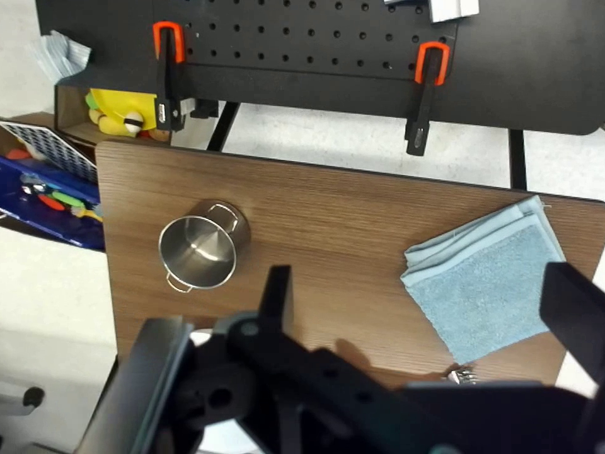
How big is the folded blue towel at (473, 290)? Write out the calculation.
Physical size ≈ 17.4 cm
Opposite edges: (422, 312), (563, 254)
Apparent size = √((563 - 422)² + (312 - 254)²) = 152 px
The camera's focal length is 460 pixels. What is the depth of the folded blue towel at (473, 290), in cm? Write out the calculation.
Depth = focal length · physical size / apparent size = 460 · 17.4 / 152 = 52.7 cm
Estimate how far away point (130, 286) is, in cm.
65.7
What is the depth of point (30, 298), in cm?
163.4
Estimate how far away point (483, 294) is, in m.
0.550
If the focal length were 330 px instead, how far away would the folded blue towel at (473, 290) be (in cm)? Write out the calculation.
Depth = focal length · physical size / apparent size = 330 · 17.4 / 152 = 37.8 cm
